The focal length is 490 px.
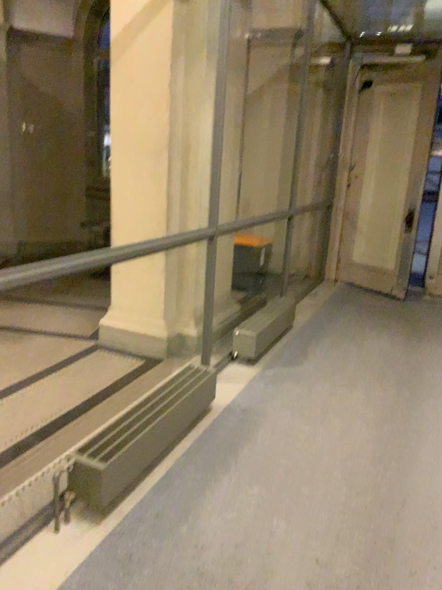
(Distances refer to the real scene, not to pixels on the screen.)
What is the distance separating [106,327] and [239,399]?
1390 mm

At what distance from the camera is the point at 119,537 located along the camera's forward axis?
219 centimetres

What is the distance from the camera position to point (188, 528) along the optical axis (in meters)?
2.28

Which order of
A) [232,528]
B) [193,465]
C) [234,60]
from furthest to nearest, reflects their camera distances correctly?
[234,60], [193,465], [232,528]

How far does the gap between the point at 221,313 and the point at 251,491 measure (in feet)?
7.51

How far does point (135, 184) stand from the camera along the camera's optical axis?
3945mm

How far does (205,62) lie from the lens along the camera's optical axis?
374 centimetres

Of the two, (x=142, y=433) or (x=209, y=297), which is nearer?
(x=142, y=433)

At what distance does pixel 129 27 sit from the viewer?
365 centimetres

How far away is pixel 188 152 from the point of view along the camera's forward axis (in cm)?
390

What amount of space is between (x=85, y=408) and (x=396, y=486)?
2.04 metres

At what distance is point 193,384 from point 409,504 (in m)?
1.40

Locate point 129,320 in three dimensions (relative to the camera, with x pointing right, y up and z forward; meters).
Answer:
(-0.78, -0.27, 4.20)

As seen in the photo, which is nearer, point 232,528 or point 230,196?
point 232,528

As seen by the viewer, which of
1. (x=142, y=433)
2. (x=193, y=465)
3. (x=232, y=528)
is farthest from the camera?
(x=193, y=465)

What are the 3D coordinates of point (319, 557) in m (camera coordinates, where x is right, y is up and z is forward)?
(0.44, -1.18, 2.15)

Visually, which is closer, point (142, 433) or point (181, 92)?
point (142, 433)

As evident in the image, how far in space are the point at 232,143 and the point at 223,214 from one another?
2.24ft

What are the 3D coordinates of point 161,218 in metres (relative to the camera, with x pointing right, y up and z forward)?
(-0.49, 0.57, 4.02)

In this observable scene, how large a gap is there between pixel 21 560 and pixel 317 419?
2.03 m

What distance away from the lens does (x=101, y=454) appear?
2.31m

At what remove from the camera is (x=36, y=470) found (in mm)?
2660

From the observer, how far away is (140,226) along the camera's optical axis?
4035mm
